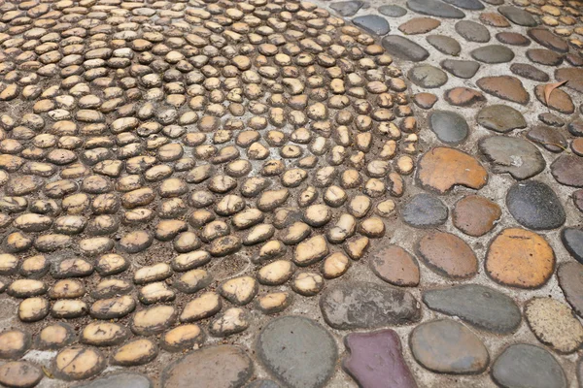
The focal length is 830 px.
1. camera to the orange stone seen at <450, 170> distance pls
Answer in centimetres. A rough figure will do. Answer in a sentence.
The estimated depth of the orange stone seen at <450, 170> from the camera is 123 centimetres.
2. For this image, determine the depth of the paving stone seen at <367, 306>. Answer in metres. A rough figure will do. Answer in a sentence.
The range from the camera to the paving stone seen at <367, 306> is 1.07 metres.
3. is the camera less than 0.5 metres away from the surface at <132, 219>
No.
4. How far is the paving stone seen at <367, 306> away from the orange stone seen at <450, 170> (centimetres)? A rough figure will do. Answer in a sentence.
The distance separating the paving stone seen at <367, 306> and the orange stone seen at <450, 170> is roughly 28 centimetres.
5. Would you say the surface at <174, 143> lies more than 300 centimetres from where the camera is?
No.
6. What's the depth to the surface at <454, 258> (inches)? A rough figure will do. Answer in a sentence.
From the viewpoint of this photo, the surface at <454, 258> is 44 inches away.
